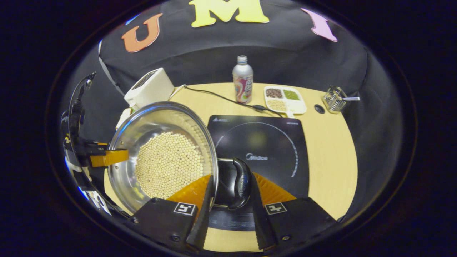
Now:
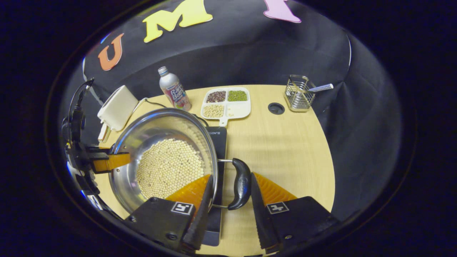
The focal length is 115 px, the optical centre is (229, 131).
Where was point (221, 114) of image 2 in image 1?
[285, 109]
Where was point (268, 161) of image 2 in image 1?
[322, 147]
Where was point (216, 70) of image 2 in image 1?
[264, 68]
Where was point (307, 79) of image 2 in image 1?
[340, 89]
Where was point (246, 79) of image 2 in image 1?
[287, 80]
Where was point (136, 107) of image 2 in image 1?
[174, 93]
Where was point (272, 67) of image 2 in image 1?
[309, 73]
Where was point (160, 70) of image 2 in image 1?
[239, 58]
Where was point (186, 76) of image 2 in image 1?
hidden
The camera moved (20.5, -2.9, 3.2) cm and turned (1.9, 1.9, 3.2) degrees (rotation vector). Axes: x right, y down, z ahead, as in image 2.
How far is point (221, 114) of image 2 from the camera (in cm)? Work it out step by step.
Same point in image 1: (285, 109)
Lens distortion: too large to triangulate
Estimated depth ≈ 34.1 cm
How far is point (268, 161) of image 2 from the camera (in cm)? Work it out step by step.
Same point in image 1: (322, 147)
Lens distortion: too large to triangulate
Estimated depth ≈ 25.4 cm
